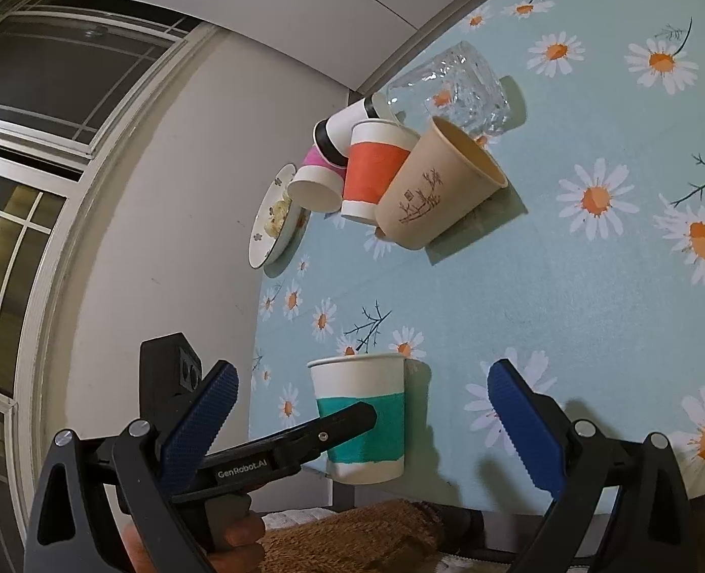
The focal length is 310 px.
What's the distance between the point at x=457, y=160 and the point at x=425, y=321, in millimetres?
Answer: 124
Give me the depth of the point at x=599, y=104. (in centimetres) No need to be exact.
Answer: 13
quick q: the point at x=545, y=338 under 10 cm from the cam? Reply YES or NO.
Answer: NO.
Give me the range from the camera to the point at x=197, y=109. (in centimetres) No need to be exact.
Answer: 90
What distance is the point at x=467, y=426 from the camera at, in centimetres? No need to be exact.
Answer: 18
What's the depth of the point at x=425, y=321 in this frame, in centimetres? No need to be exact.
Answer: 24
